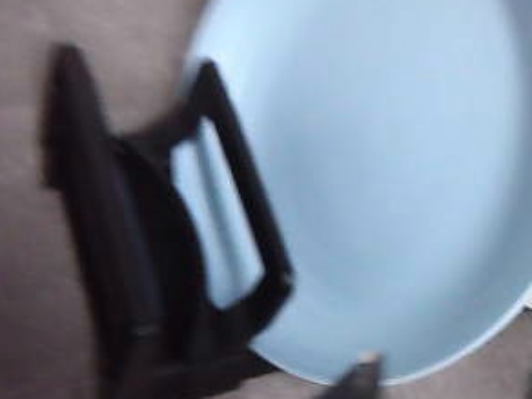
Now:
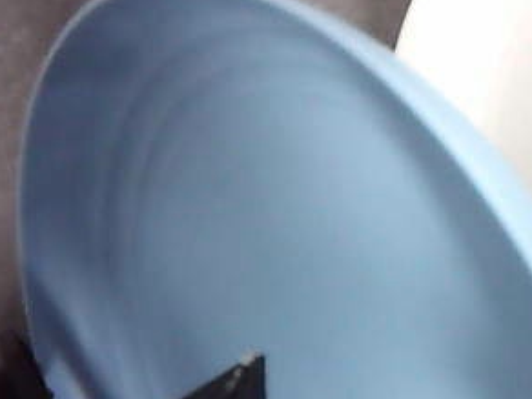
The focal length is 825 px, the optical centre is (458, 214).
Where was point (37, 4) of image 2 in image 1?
out of view
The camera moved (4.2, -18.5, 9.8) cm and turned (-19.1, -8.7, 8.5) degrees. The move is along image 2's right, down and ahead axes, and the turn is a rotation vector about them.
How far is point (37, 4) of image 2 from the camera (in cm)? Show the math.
In image 1: out of view, so can't triangulate
Depth by eye ≈ 31.6 cm
